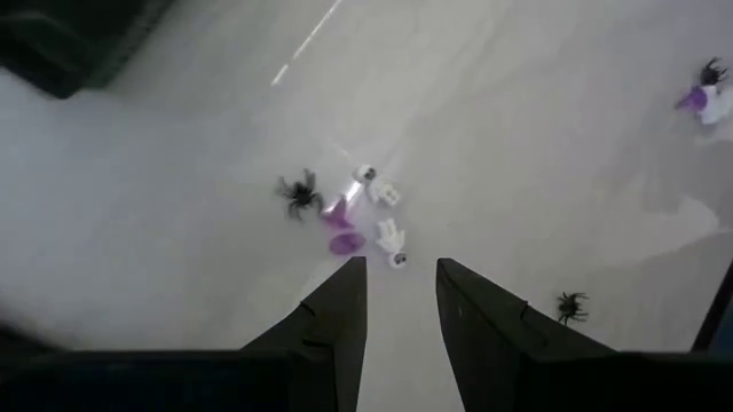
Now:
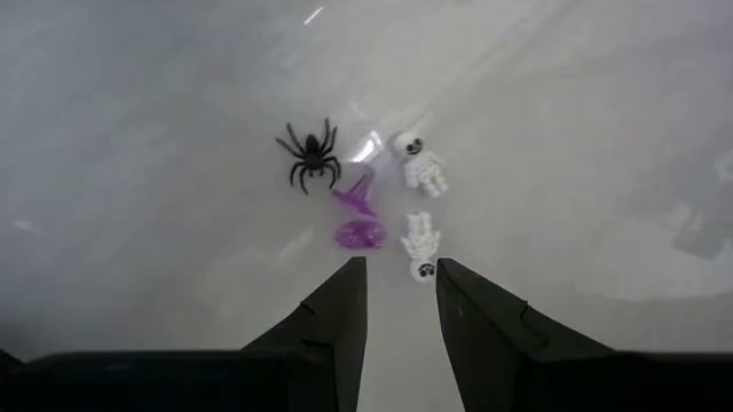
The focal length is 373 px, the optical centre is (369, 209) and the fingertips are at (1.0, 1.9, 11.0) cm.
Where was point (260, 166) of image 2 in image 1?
[263, 209]
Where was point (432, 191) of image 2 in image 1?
[390, 202]
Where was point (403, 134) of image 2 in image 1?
[361, 167]
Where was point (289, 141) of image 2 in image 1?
[283, 188]
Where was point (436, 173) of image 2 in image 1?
[390, 188]
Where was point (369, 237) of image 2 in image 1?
[354, 243]
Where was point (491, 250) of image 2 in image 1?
[456, 239]
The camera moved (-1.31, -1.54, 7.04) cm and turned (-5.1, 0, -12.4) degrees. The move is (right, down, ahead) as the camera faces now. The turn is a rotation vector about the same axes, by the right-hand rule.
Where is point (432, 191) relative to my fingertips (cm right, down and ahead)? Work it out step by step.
Same point in image 1: (390, 202)
Lens distortion: small
Corrected for the turn = (390, 202) rotated by (5.1, 0, 12.4) degrees = (395, 174)
Parallax in x = 395 - 432 = -37 px
Pixels from centre = 395 - 369 = 26 px
Depth = (focal length · move right - pixels from centre · move ahead) / parallax = (373 · (-1.31) - 26 · 7.04) / (-37) = (-488.63 - 183.04) / (-37) = -671.67 / (-37) = 18.2 cm
Right of the camera = (x - centre x) · depth / focal length = (432 - 369) · 18.2 / 373 = 3.1 cm
Down from the camera = (y - centre y) · depth / focal length = (191 - 209) · 18.2 / 373 = -0.9 cm
Offset = (right, down, depth) - fingertips = (3.1, -0.9, 18.2) - (1.0, 1.9, 11.0) = (2.1, -2.8, 7.2) cm
Between the fingers? no
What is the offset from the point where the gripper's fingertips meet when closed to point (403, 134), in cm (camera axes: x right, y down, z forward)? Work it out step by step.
Same point in image 1: (361, 167)
Lens distortion: small
Corrected for the turn = (361, 167) rotated by (5.1, 0, 12.4) degrees = (374, 132)
Parallax in x = 374 - 403 = -29 px
Pixels from centre = 374 - 369 = 5 px
Depth = (focal length · move right - pixels from centre · move ahead) / parallax = (373 · (-1.31) - 5 · 7.04) / (-29) = (-488.63 - 35.2) / (-29) = -523.83 / (-29) = 18.1 cm
Right of the camera = (x - centre x) · depth / focal length = (403 - 369) · 18.1 / 373 = 1.6 cm
Down from the camera = (y - centre y) · depth / focal length = (134 - 209) · 18.1 / 373 = -3.6 cm
Offset = (right, down, depth) - fingertips = (1.6, -3.6, 18.1) - (1.0, 1.9, 11.0) = (0.6, -5.5, 7.1) cm
Between the fingers? no
